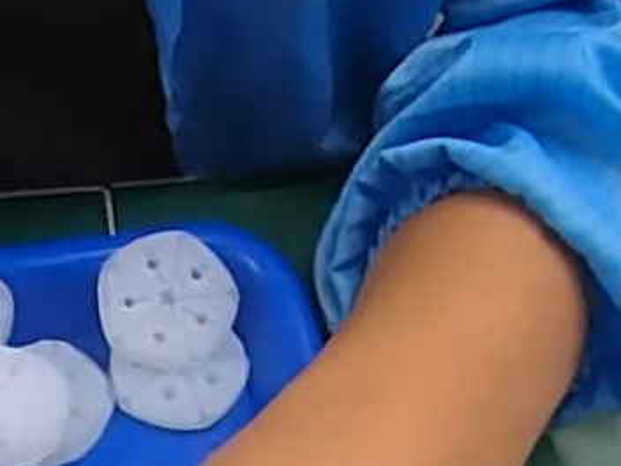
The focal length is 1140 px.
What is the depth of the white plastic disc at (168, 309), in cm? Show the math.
Endpoints: (97, 299), (239, 299)
True span ≈ 4.0 cm
Apparent span = 239 − 97 = 142 px
Distance from the camera = focal length × true span ÷ apparent span = 1140 × 4.0 ÷ 142 = 32.1 cm
